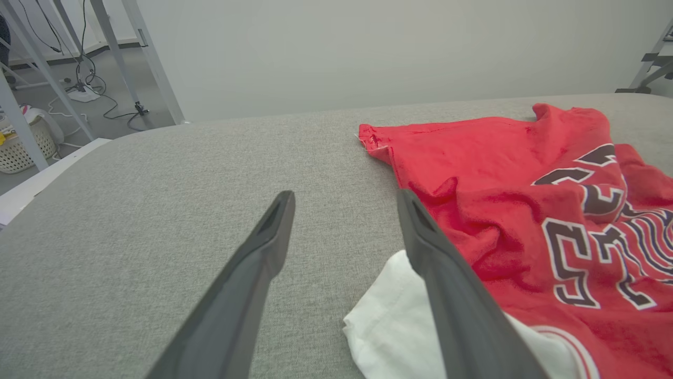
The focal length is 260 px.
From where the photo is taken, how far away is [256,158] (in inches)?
10.88

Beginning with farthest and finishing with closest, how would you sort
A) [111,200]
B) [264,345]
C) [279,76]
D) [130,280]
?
[279,76], [111,200], [130,280], [264,345]

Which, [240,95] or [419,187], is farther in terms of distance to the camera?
[240,95]

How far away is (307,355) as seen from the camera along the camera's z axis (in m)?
0.140

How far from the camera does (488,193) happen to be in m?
0.173

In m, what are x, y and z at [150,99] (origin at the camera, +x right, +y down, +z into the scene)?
(-0.950, -0.416, 1.292)

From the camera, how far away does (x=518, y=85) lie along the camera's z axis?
0.585 metres

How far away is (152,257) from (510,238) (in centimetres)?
24.6

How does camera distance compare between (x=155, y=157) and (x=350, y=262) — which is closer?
(x=350, y=262)

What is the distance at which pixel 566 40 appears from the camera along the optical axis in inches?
20.65

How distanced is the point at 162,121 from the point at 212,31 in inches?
31.64

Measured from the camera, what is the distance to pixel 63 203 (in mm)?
245

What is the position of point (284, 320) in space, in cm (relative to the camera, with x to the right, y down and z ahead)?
(-3.1, 8.4, 15.3)

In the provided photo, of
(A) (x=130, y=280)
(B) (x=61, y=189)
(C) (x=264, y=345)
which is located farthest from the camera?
(B) (x=61, y=189)

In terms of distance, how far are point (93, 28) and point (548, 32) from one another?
2.793 m

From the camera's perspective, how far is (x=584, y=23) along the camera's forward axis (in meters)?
0.504

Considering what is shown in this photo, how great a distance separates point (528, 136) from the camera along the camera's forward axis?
0.922ft

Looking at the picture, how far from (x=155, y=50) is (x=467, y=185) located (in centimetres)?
61.7

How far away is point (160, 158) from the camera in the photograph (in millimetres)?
291

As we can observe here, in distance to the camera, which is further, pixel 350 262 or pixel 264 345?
pixel 350 262

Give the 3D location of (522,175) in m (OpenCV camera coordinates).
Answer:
(0.169, -0.005, 0.229)

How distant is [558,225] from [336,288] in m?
0.144

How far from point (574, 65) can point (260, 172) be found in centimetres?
73.5
